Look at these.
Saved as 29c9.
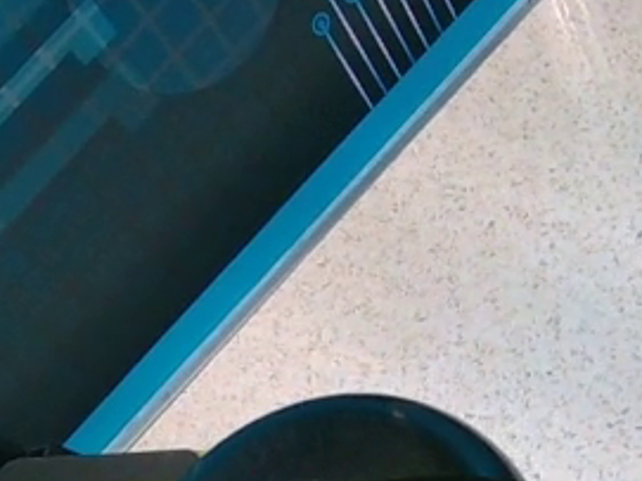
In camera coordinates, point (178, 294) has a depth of 79.1 centimeters.
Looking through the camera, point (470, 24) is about 86.4 centimeters away.
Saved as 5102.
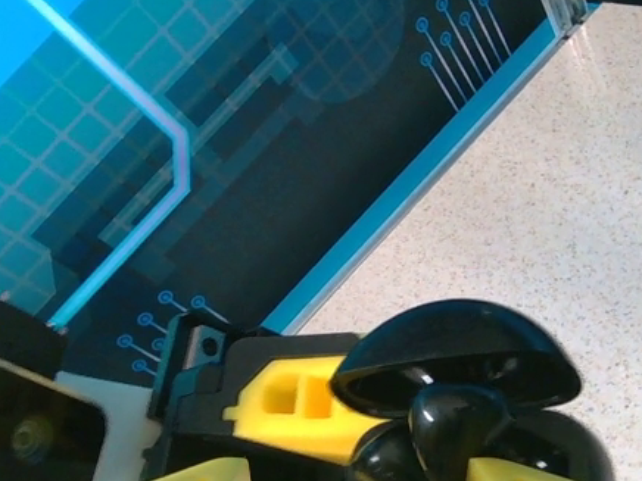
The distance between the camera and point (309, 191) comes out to 75.4 centimeters.
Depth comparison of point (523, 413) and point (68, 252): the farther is point (68, 252).
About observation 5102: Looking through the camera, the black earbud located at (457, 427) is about 8.8 centimeters away.
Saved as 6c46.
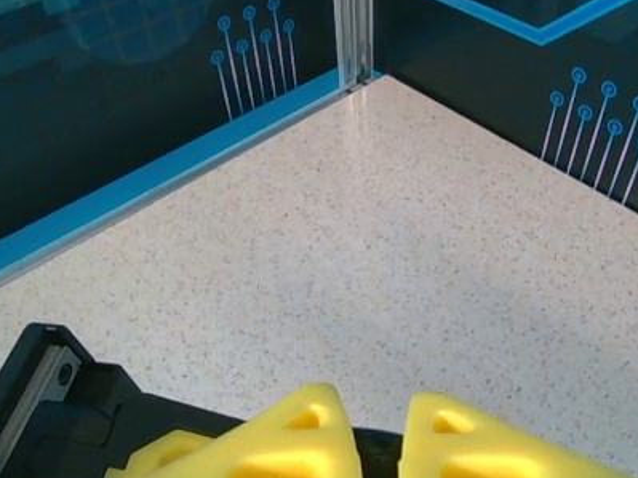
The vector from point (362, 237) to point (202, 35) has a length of 31.1 centimeters.
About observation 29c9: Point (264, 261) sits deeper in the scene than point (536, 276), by 15.3 centimeters.
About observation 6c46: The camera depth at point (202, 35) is 74.3 centimeters.
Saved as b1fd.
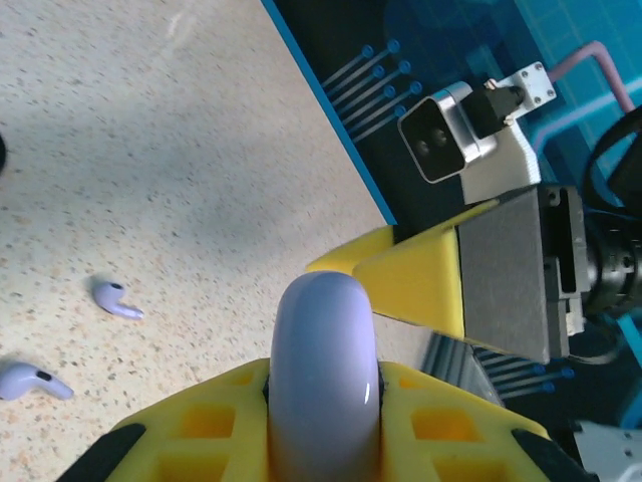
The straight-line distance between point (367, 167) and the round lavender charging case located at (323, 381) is 64.6 centimeters.
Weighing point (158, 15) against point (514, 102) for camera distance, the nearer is point (514, 102).
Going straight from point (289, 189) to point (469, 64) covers 35.4 centimeters.
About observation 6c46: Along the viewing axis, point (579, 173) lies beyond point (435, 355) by 14.1 centimeters.
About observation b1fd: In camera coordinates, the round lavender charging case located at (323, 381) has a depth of 6.5 centimeters.
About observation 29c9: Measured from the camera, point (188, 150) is 75.0 centimeters away.
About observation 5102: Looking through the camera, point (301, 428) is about 13.0 centimeters away.
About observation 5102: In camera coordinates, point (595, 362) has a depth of 48.8 centimeters.
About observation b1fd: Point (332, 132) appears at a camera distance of 61.3 centimeters.
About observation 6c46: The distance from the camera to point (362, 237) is 67.3 centimeters.
